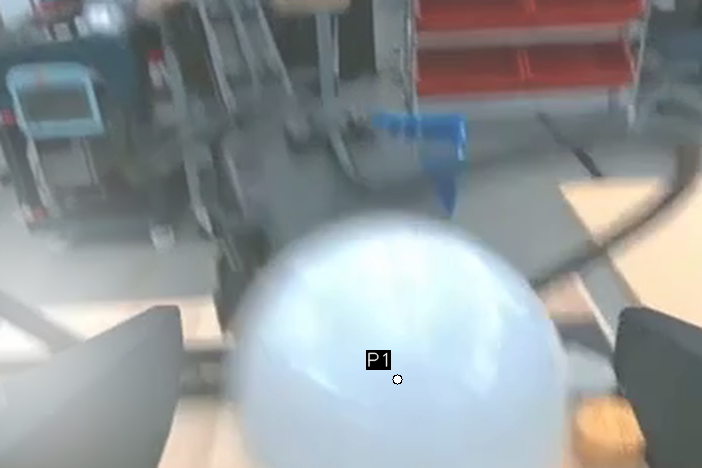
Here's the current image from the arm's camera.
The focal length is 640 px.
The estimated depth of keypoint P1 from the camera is 0.10 meters.
